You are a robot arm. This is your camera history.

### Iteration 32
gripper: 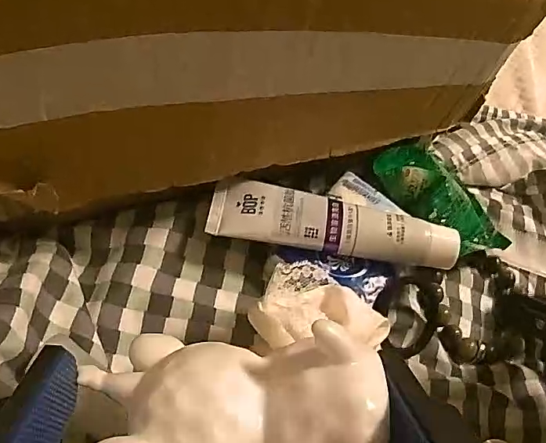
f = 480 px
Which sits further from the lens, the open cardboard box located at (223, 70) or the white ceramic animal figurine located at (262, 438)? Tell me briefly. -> That's the open cardboard box.
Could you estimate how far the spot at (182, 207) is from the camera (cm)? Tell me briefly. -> Close to 22.4 centimeters.
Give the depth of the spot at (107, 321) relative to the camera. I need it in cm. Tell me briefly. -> Estimated at 18.8 centimeters.

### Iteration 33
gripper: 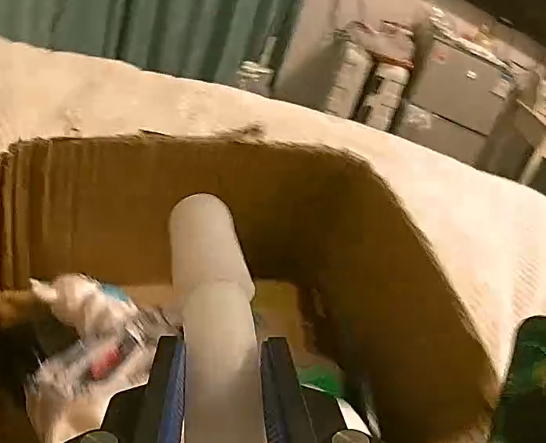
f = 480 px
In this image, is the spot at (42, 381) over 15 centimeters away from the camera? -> Yes
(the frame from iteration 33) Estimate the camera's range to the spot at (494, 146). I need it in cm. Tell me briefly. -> Roughly 199.0 centimeters.
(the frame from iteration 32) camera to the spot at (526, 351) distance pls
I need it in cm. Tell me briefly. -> It's 22.5 centimeters away.
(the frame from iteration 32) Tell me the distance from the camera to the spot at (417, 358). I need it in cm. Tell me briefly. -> The camera is 21.2 centimeters from the spot at (417, 358).
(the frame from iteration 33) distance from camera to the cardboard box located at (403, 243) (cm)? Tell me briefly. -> Somewhere near 32.3 centimeters.
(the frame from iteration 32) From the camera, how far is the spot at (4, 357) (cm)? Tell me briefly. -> That's 13.3 centimeters.
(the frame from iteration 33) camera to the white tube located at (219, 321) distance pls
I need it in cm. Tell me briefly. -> It's 12.4 centimeters away.
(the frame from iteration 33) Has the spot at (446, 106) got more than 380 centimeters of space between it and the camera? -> No
